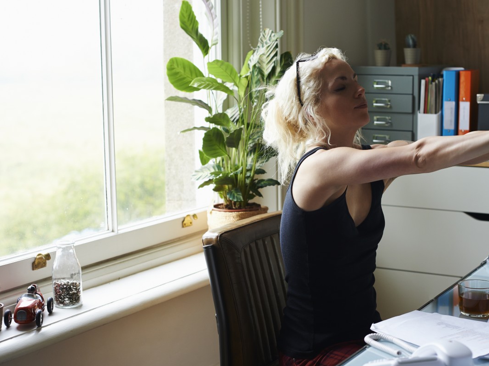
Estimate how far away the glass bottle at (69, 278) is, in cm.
178.7
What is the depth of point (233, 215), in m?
2.244
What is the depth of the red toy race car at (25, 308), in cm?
164.8
